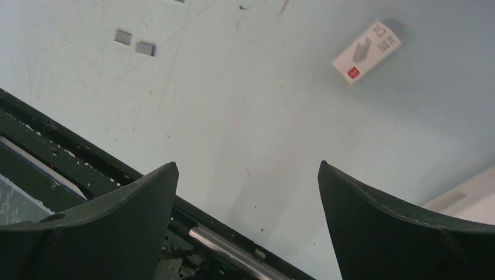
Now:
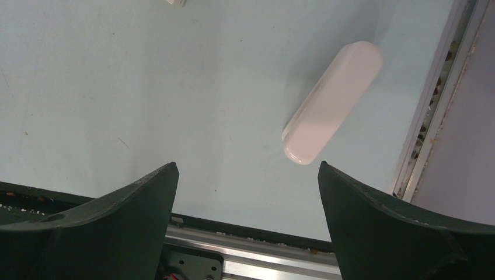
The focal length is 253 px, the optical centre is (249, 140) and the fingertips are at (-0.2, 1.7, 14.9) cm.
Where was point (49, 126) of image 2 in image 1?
[191, 138]
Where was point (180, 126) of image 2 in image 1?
[304, 175]
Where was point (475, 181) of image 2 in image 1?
out of view
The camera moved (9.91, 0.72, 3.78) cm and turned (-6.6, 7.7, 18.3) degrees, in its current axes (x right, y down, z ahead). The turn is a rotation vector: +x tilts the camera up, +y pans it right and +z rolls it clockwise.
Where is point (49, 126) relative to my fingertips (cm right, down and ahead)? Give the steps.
Match in image 1: (191, 138)
Lens distortion: small
With the camera's turn undone = (191, 138) rotated by (6.6, -7.7, -18.3) degrees = (152, 133)
Disparity in x = 152 - 49 = 103 px
Pixels from centre = 152 - 249 = -97 px
Depth = (focal length * move right - pixels from centre * move ahead) / disparity = (253 * 9.91 - (-97) * 3.78) / 103 = (2507.23 - (-366.66)) / 103 = 2873.89 / 103 = 27.9 cm
Right of the camera ~ -22.4 cm
Down from the camera ~ -1.6 cm
From the fingertips = (right, down, depth) - fingertips = (-22.4, -1.6, 27.9) - (-0.2, 1.7, 14.9) = (-22.2, -3.3, 13.0) cm
If I closed now, would that point be between the fingertips? no
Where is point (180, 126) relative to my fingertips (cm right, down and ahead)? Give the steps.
Match in image 1: (304, 175)
Lens distortion: small
With the camera's turn undone = (304, 175) rotated by (6.6, -7.7, -18.3) degrees = (273, 132)
Disparity in x = 273 - 180 = 93 px
Pixels from centre = 273 - 249 = 24 px
Depth = (focal length * move right - pixels from centre * move ahead) / disparity = (253 * 9.91 - 24 * 3.78) / 93 = (2507.23 - 90.72) / 93 = 2416.51 / 93 = 26.0 cm
Right of the camera = (x - centre x) * depth / focal length = (180 - 249) * 26.0 / 253 = -7.1 cm
Down from the camera = (y - centre y) * depth / focal length = (126 - 140) * 26.0 / 253 = -1.4 cm
From the fingertips = (right, down, depth) - fingertips = (-7.1, -1.4, 26.0) - (-0.2, 1.7, 14.9) = (-6.9, -3.1, 11.1) cm
If I closed now, would that point be between the fingertips? no
